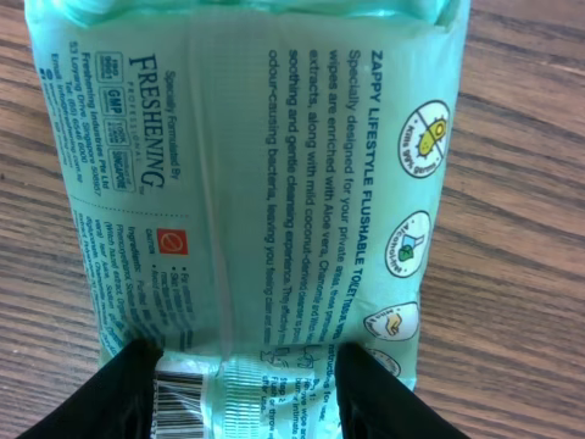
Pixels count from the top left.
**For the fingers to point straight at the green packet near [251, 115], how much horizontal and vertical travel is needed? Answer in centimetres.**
The alignment correction needed for the green packet near [251, 115] in the tool frame is 0.0 cm to the left and 5.9 cm up.

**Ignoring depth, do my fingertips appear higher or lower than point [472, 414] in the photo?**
In the photo, the fingertips appear higher than point [472, 414].

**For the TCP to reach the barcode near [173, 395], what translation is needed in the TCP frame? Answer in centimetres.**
For the jaws to reach the barcode near [173, 395], they need to travel 1.9 cm to the left, 0.5 cm down and 0.6 cm back.

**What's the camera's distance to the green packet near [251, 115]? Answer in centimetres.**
In camera coordinates, the green packet near [251, 115] has a depth of 6.6 cm.

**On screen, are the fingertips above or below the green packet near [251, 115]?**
The fingertips appear below the green packet near [251, 115] in the photo.

